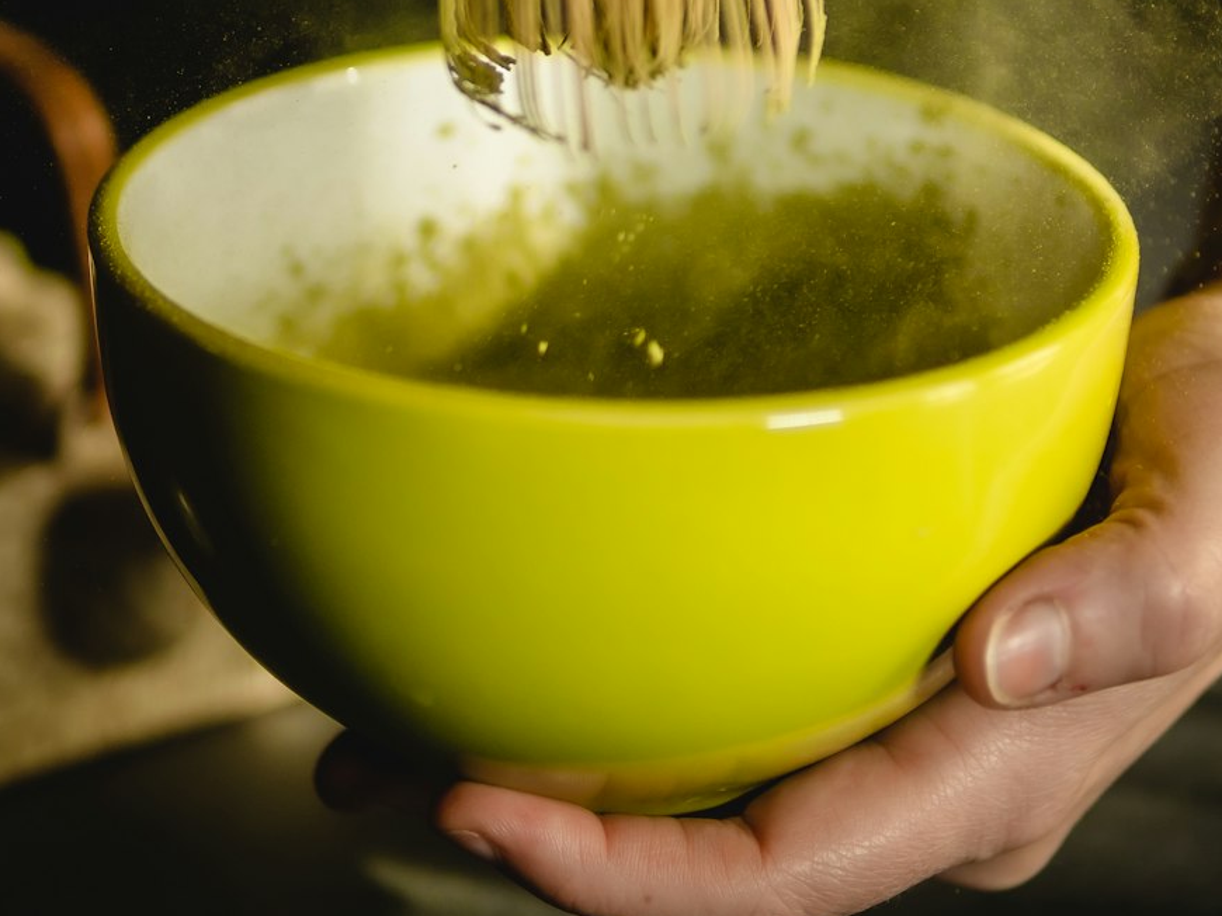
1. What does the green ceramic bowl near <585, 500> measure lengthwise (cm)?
13
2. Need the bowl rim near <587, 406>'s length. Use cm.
13
